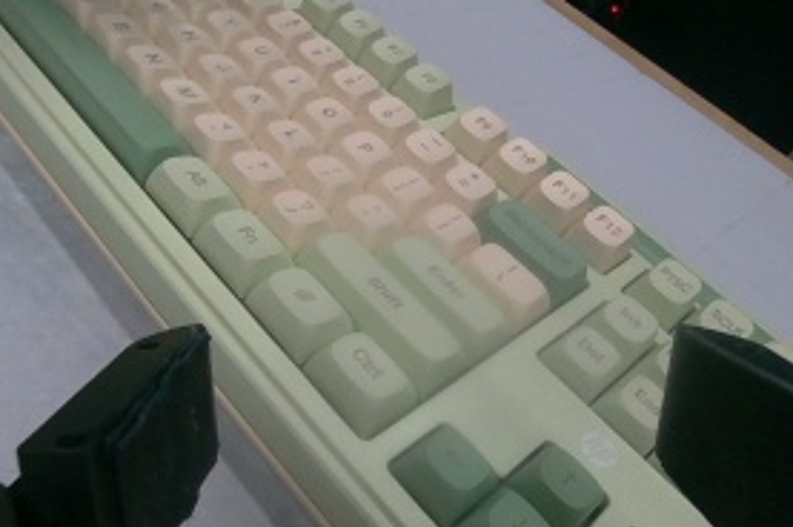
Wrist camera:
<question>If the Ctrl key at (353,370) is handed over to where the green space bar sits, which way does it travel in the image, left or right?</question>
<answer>left</answer>
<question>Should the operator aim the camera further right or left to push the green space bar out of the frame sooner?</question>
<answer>right</answer>
